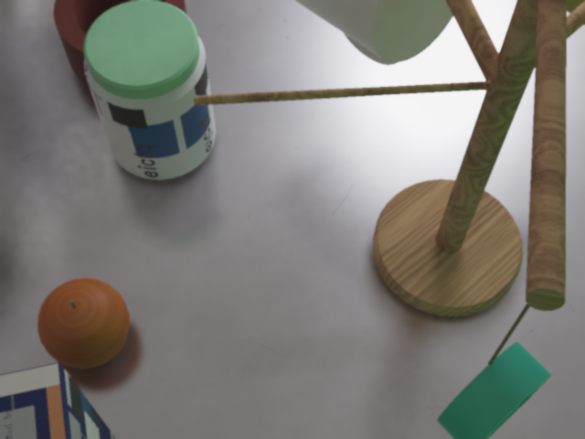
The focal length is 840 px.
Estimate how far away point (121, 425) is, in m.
0.58
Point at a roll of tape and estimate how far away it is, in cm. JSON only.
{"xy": [494, 394], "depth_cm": 33.4}
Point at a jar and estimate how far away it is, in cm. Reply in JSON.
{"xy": [150, 88], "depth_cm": 56.5}
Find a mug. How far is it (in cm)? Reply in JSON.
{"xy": [385, 25], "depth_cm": 52.0}
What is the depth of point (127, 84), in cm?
56.4
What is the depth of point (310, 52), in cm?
73.0
